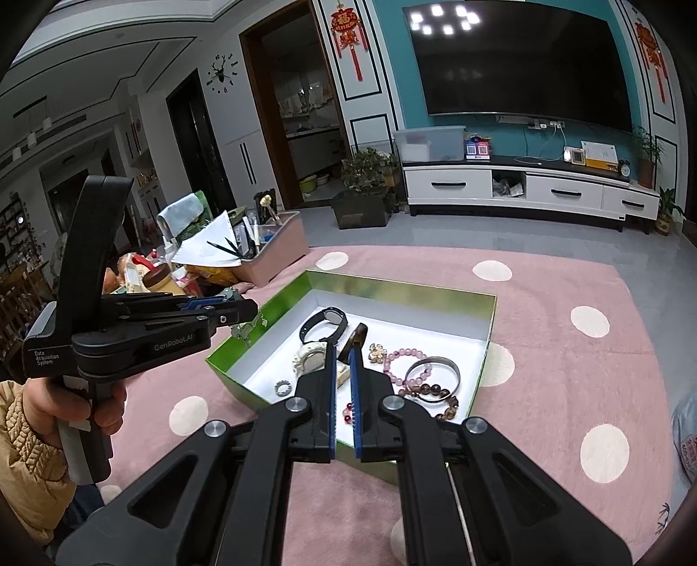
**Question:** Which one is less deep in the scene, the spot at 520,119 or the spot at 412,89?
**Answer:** the spot at 520,119

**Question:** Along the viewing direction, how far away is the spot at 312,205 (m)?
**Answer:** about 2.75 m

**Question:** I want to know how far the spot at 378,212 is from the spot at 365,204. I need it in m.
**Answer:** about 0.10 m

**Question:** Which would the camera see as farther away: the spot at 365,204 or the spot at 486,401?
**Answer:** the spot at 365,204

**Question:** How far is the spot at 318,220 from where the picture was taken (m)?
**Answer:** about 2.27 m

